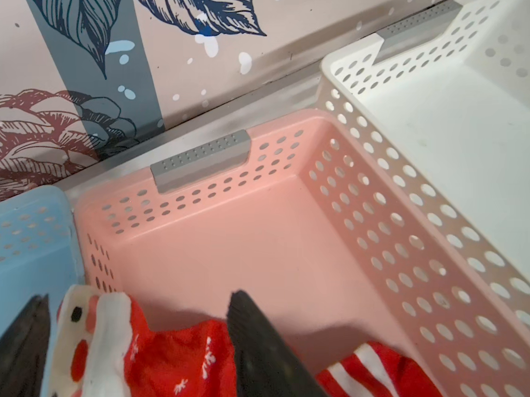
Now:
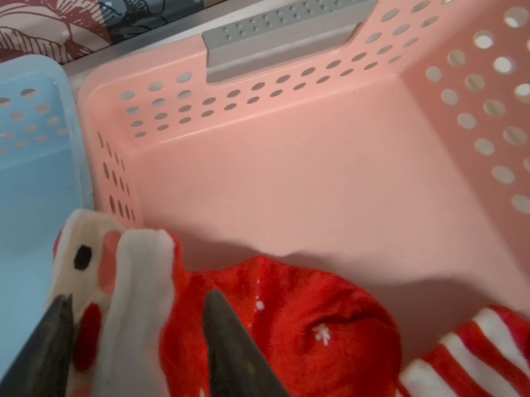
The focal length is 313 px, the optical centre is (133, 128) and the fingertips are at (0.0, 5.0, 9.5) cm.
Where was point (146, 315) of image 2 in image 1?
[115, 347]
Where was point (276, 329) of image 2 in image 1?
[223, 375]
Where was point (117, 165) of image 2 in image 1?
[102, 256]
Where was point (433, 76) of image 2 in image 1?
[313, 176]
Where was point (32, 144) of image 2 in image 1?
[42, 244]
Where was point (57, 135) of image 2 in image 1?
[60, 237]
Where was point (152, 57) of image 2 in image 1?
[119, 182]
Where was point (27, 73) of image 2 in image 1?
[42, 198]
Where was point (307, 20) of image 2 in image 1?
[212, 154]
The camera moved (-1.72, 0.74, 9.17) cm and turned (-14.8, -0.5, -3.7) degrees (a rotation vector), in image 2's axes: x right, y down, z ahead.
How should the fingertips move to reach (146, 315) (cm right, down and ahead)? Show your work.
Same point in image 1: (115, 347)
Lens distortion: small, but non-square pixels can throw off triangulation
Estimated depth ~ 8.0 cm
Right of the camera ~ 0.3 cm
Down from the camera ~ 4.5 cm
From the fingertips = (right, down, depth) - fingertips = (0.3, 4.5, 8.0) - (0.0, 5.0, 9.5) = (0.3, -0.5, -1.5) cm
Between the fingers? maybe
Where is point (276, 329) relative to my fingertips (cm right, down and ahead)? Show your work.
Same point in image 1: (223, 375)
Lens distortion: small
Corrected for the turn = (223, 375) rotated by (14.8, 0.5, 3.7) degrees = (201, 269)
Disparity in x = 201 - 276 = -75 px
Pixels from centre = 201 - 133 = 68 px
Depth = (focal length * move right - pixels from centre * move ahead) / disparity = (313 * (-1.72) - 68 * 9.17) / (-75) = (-538.36 - 623.56) / (-75) = -1161.92 / (-75) = 15.5 cm
Right of the camera ~ 7.1 cm
Down from the camera ~ 9.3 cm
From the fingertips = (right, down, depth) - fingertips = (7.1, 9.3, 15.5) - (0.0, 5.0, 9.5) = (7.1, 4.3, 6.0) cm
Between the fingers? no
